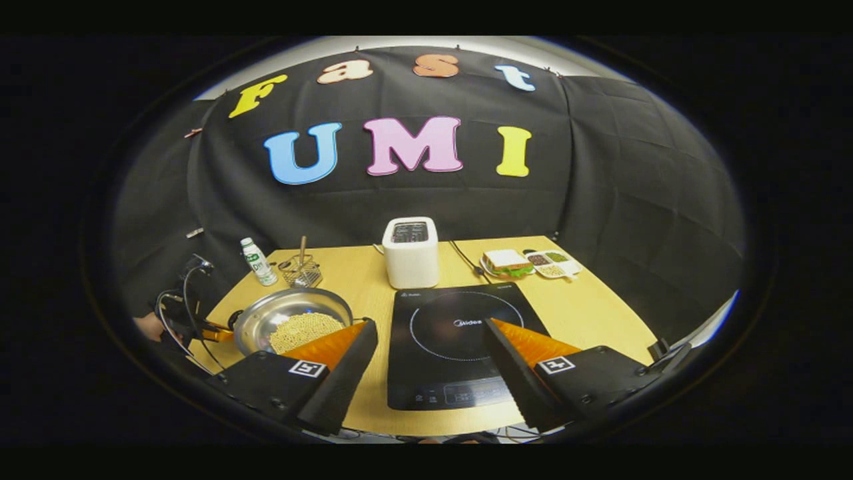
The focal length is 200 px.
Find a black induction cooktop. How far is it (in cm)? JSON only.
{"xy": [442, 372], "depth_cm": 24.8}
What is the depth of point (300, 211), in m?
0.79
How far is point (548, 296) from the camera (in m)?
0.44
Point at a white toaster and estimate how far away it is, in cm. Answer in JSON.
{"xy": [410, 239], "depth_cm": 47.5}
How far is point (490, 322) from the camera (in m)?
0.14
